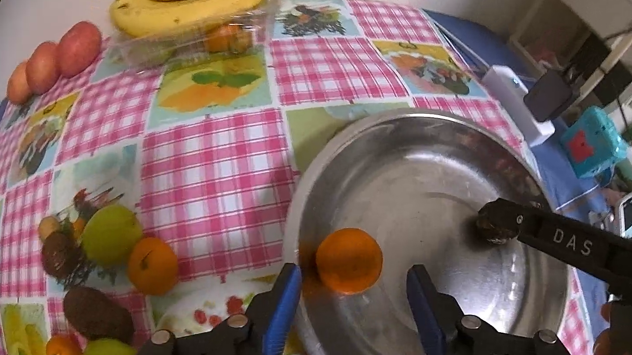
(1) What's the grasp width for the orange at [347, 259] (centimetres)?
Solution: ~3.8cm
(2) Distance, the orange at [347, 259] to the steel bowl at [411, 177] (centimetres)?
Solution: ~9.7cm
